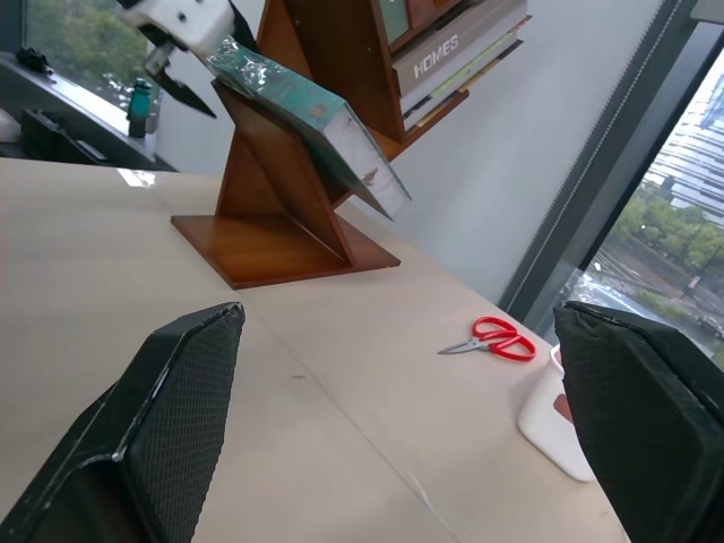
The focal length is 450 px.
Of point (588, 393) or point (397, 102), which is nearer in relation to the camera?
point (588, 393)

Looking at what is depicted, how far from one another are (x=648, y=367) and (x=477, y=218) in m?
0.791

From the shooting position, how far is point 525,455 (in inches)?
15.43

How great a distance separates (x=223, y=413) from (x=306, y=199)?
464 mm

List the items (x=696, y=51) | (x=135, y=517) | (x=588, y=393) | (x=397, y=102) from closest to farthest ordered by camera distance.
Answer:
1. (x=135, y=517)
2. (x=588, y=393)
3. (x=397, y=102)
4. (x=696, y=51)

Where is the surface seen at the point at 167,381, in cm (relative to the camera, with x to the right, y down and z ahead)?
(-2.9, 1.7, 6.7)

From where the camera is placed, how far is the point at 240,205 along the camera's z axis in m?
0.605

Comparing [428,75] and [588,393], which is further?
[428,75]

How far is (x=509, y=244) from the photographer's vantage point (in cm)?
80.3

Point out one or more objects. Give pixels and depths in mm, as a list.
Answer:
- wooden bookshelf (283,216): 651 mm

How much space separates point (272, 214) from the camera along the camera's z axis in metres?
0.645

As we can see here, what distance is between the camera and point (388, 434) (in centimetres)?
35.6

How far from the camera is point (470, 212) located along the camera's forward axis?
2.745 feet

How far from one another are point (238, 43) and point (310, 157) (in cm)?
13.7

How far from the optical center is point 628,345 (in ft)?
0.243

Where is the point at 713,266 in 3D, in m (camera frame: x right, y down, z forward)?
(0.662, -0.007, 0.810)

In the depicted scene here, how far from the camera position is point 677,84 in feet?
2.371

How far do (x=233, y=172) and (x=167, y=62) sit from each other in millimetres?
201
